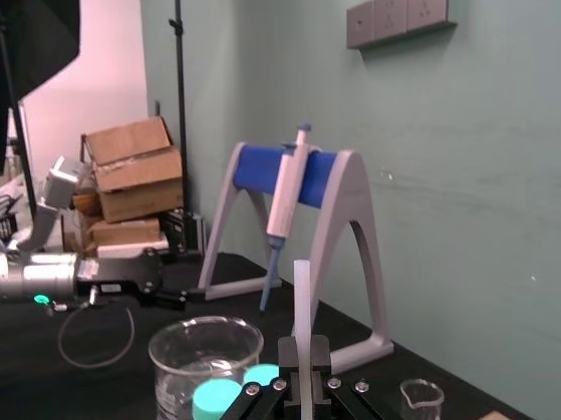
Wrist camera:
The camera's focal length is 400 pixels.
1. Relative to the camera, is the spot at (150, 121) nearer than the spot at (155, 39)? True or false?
True.
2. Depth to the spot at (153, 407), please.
16.5 inches.
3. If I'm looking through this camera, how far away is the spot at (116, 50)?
94.6 inches.
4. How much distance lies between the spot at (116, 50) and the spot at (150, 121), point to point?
35.1 inches.
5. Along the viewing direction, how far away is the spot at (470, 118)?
27.8 inches.
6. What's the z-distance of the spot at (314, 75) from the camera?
41.7 inches.
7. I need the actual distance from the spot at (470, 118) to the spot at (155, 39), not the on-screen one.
81.2 inches.
